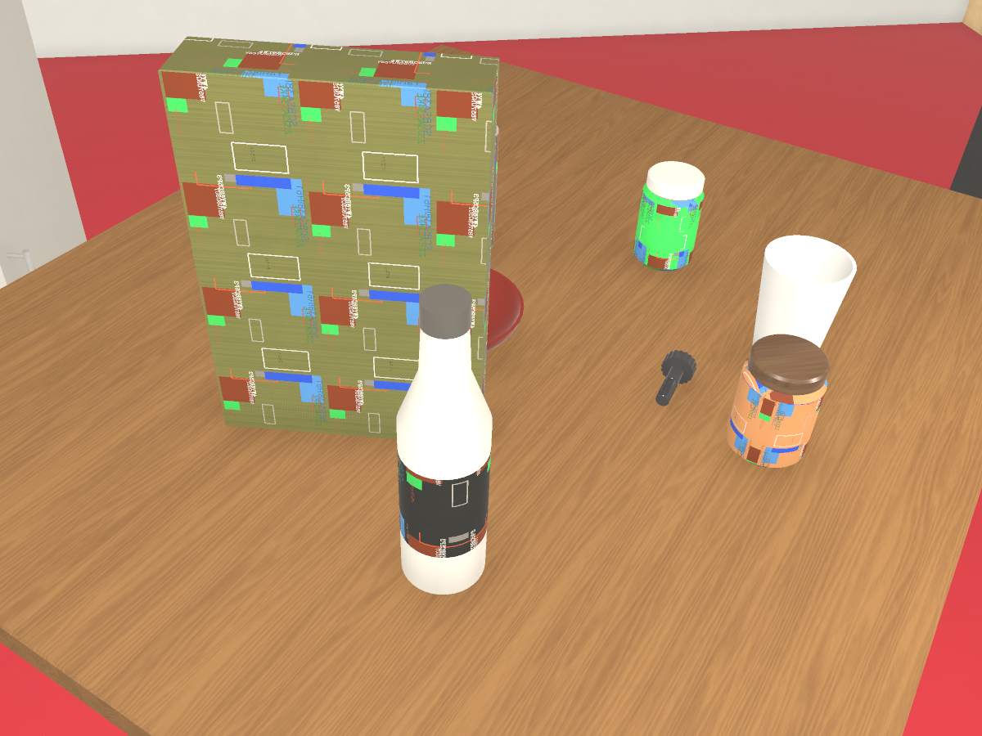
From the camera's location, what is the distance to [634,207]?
108.5 cm

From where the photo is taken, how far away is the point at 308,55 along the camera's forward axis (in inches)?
24.63

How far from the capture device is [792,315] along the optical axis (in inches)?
31.97

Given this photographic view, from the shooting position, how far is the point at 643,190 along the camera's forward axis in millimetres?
958

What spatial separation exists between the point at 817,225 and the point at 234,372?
65.9 cm

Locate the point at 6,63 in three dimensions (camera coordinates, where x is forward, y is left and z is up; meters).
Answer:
(1.480, 0.736, 0.463)

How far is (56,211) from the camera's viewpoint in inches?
65.93

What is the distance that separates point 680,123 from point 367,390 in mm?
684

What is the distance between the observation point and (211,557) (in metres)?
0.69

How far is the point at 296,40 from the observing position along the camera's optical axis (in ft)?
11.33

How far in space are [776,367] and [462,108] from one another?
309mm

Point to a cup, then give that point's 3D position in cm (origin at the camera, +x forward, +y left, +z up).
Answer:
(799, 298), at (79.8, -25.3, 5.7)

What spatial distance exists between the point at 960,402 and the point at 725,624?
0.34 meters

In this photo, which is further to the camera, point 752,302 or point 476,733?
point 752,302

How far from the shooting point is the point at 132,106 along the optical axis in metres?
3.07

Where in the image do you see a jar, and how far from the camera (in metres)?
(668, 215), 0.942 metres

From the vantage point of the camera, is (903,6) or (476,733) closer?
(476,733)

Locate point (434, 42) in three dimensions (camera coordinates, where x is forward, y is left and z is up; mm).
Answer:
(3553, 204, 1185)

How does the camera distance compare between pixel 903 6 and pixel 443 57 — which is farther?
pixel 903 6
